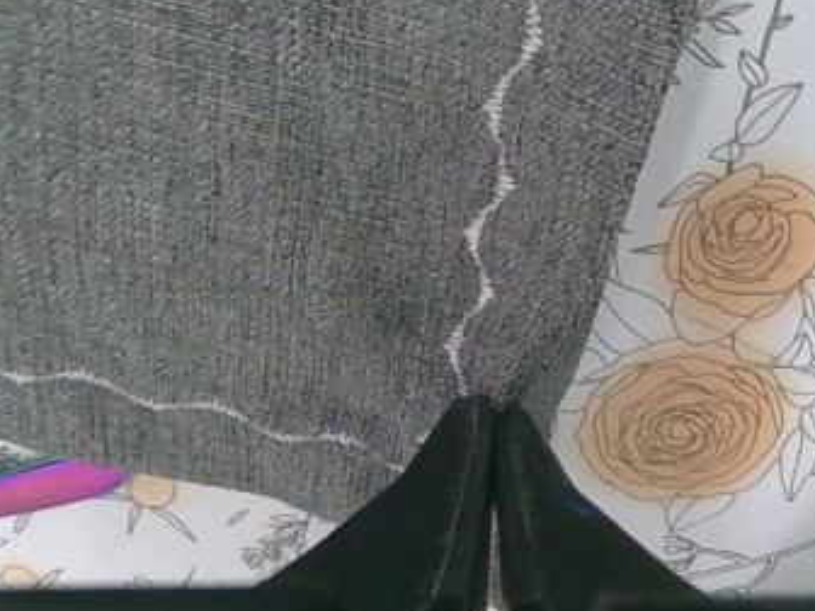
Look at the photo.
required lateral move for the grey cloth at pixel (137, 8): left
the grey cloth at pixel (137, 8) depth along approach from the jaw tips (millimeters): 32
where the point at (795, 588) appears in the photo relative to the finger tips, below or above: below
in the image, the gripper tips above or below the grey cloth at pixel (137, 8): below
